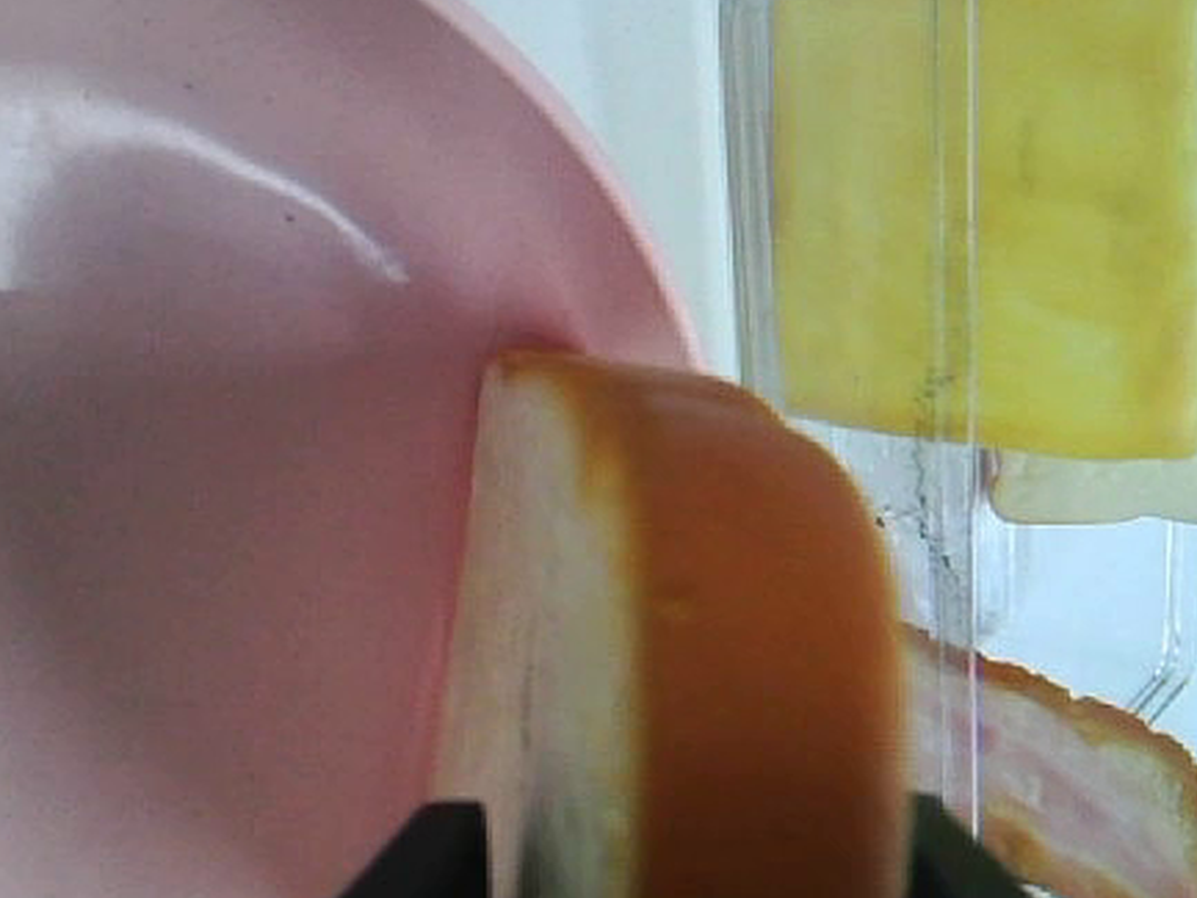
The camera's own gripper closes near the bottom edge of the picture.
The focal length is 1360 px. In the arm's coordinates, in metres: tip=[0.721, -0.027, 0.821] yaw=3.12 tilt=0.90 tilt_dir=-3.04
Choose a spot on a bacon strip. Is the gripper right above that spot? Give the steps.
Bacon strip: at (1096, 802)
Where the gripper would land: (132, 671)
Error right in the image: about 0.140 m
Error up in the image: about -0.047 m
Image right, in the arm's axes = (cos(yaw), sin(yaw)) = (cos(3.12), sin(3.12)) = (-1.000, 0.022)
Image up, in the arm's axes = (-sin(yaw), cos(yaw)) = (-0.022, -1.000)
Move = error right * image right + error up * image up = 0.140 * (-1.000, 0.022) + (-0.047) * (-0.022, -1.000) = (-0.139, 0.050) m
New position = tip + move = (0.721, -0.027) + (-0.139, 0.050) = (0.582, 0.023) m
Distance to move = sqrt((-0.139)^2 + 0.050^2) = 0.148 m
Lined up (within 0.02 m)? 0.148 >= 0.02, so no
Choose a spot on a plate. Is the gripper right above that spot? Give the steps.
Plate: at (172, 225)
Where the gripper would land: (132, 671)
Error right in the image: about 0.011 m
Error up in the image: about 0.054 m
Image right, in the arm's axes = (cos(yaw), sin(yaw)) = (cos(3.12), sin(3.12)) = (-1.000, 0.022)
Image up, in the arm's axes = (-sin(yaw), cos(yaw)) = (-0.022, -1.000)
Move = error right * image right + error up * image up = 0.011 * (-1.000, 0.022) + 0.054 * (-0.022, -1.000) = (-0.012, -0.054) m
New position = tip + move = (0.721, -0.027) + (-0.012, -0.054) = (0.709, -0.081) m
Distance to move = sqrt((-0.012)^2 + (-0.054)^2) = 0.055 m
Lined up (within 0.02 m)? 0.055 >= 0.02, so no
